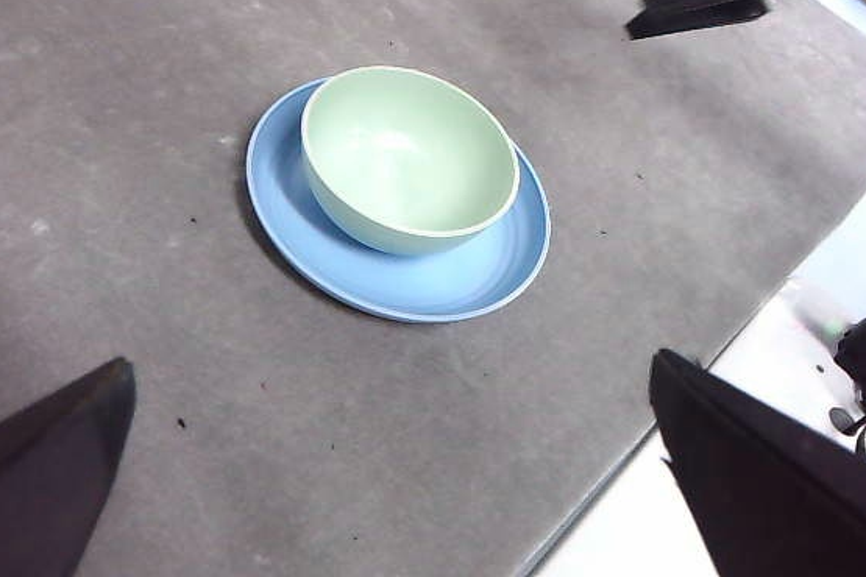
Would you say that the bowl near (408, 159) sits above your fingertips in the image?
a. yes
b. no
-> a
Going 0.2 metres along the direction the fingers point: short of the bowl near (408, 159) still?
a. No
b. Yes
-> b
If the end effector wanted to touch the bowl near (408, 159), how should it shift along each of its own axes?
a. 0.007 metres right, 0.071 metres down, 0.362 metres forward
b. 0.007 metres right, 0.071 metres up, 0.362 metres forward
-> a
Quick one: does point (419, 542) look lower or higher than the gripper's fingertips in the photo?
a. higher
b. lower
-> b
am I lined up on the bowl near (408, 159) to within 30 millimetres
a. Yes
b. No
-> b
